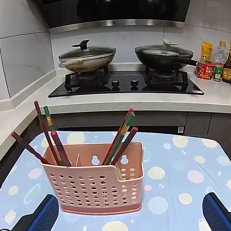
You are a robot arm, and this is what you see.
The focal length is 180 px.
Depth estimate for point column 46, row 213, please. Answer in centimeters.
about 8.5 cm
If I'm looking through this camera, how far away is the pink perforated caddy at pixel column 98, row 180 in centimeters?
about 29.5 cm
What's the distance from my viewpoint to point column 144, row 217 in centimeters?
about 32.8 cm
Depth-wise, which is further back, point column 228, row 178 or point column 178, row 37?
point column 178, row 37
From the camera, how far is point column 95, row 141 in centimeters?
about 56.3 cm
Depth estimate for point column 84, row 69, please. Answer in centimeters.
about 90.8 cm
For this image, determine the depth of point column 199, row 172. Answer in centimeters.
about 43.2 cm
